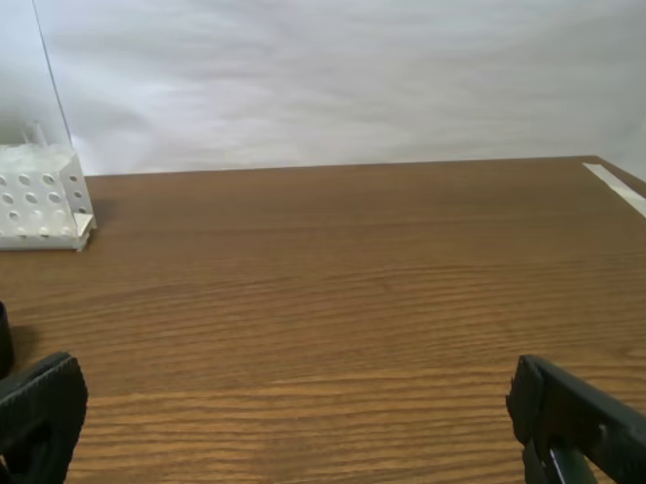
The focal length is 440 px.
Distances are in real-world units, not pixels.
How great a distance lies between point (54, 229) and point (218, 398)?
0.260 metres

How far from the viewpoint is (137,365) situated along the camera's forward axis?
12.38 inches

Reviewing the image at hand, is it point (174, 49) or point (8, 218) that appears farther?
point (174, 49)

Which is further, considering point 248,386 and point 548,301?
point 548,301

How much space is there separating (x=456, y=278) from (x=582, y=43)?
41.2cm

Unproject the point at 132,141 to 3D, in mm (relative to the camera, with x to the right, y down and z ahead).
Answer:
(-253, -133, 569)

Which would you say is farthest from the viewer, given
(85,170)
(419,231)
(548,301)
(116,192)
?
(85,170)

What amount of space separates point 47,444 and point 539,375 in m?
0.098

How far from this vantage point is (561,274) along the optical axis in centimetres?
43.7

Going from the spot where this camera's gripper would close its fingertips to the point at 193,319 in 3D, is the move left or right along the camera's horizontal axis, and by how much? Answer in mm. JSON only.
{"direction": "left", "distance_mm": 103}

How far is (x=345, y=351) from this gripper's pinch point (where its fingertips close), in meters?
0.247

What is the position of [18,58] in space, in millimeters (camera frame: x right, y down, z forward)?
(-358, -216, 493)

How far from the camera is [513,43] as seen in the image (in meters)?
0.587

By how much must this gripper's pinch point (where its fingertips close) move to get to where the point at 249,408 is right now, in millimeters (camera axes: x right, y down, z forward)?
(-44, 81, 192)

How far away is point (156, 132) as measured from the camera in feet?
1.865

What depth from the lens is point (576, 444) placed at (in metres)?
0.076

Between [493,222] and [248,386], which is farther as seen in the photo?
[493,222]

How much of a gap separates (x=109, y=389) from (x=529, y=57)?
2.060 ft

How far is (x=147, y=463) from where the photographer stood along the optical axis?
25.2 cm

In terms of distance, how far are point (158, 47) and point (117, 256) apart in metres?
0.262

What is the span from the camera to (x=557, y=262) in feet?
1.492

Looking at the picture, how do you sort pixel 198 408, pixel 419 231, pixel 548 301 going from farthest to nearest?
pixel 419 231, pixel 548 301, pixel 198 408

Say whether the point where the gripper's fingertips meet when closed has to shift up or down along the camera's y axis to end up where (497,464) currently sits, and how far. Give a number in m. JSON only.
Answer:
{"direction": "down", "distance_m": 0.103}

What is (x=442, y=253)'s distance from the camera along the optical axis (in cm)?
45.9

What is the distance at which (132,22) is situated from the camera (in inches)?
19.52

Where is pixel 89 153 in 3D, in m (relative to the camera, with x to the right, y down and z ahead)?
(-0.311, -0.117, 0.567)

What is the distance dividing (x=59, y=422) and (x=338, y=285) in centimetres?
32.6
